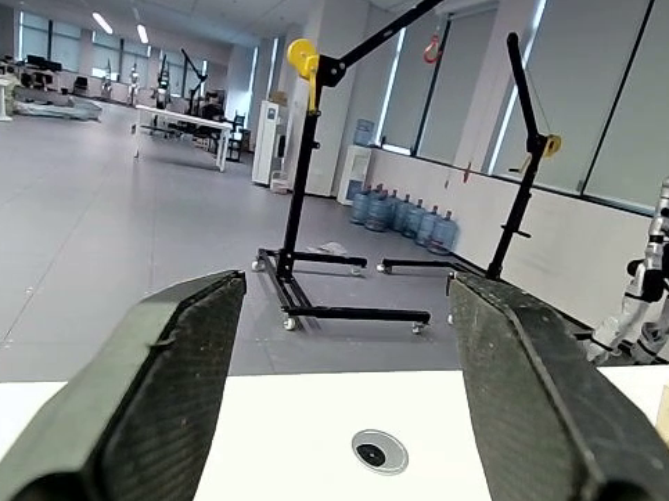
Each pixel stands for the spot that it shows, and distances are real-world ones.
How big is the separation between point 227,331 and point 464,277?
0.053m

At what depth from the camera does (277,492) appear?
13.75 inches

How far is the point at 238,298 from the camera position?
0.330ft

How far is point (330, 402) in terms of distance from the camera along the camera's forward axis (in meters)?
0.473

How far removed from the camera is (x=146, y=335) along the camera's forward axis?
0.224ft

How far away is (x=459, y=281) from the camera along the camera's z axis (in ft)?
0.301

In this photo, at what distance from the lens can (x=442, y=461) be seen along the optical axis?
1.375ft

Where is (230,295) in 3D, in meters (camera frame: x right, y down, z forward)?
(-0.023, 0.010, 0.094)

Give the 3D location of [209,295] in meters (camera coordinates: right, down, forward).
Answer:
(-0.024, 0.009, 0.083)

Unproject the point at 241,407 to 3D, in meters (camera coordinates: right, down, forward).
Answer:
(-0.094, 0.160, 0.436)

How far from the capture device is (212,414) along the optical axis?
84 millimetres

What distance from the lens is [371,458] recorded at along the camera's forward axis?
15.86 inches

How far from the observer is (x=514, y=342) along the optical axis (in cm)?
6.6

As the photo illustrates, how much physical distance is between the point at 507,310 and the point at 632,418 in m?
0.022
